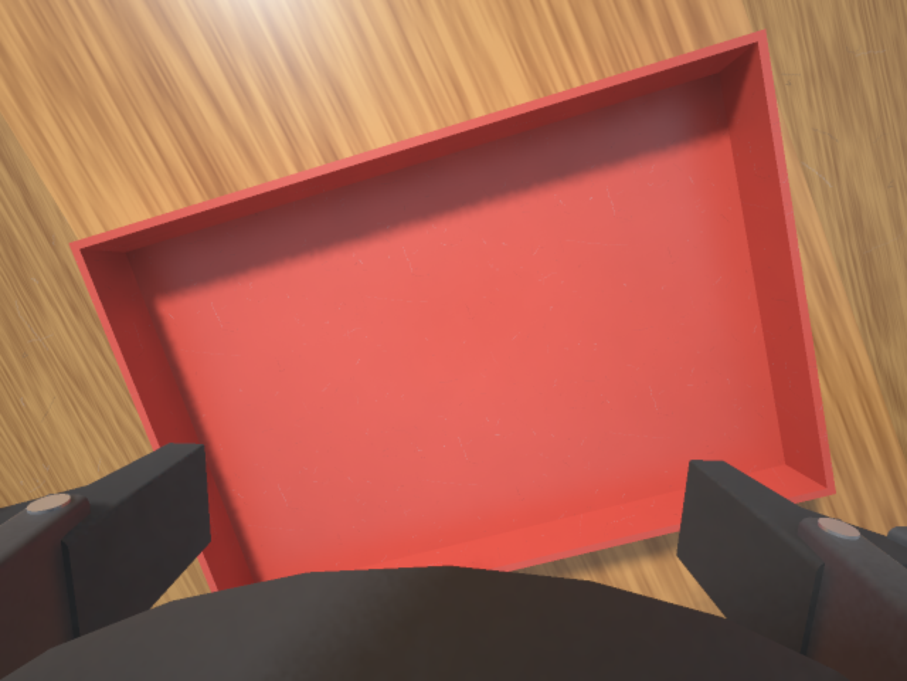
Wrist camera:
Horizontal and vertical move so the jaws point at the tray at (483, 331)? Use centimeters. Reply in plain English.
Translate 1.8 cm to the right and 1.9 cm up.
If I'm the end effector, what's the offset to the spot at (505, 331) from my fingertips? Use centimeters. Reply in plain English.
About 2.9 cm to the right, 2.0 cm up and 13.0 cm forward.
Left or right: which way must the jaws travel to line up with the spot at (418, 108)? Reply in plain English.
Should be left.
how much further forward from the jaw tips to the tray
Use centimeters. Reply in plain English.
Still 13.0 cm.
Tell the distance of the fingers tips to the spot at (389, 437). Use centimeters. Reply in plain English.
Approximately 14.1 cm.
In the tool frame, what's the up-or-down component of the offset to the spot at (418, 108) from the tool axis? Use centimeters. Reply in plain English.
Around 13.0 cm up, I think.
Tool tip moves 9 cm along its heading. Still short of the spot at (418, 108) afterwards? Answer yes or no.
Yes
